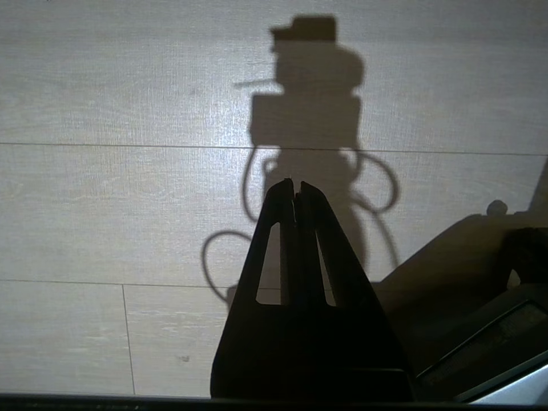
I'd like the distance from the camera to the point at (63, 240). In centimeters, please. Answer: 49.9 centimeters.
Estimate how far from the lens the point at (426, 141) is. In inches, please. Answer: 18.5 inches.
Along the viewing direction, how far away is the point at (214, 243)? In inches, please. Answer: 19.8 inches.
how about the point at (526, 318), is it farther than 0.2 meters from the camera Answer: Yes.
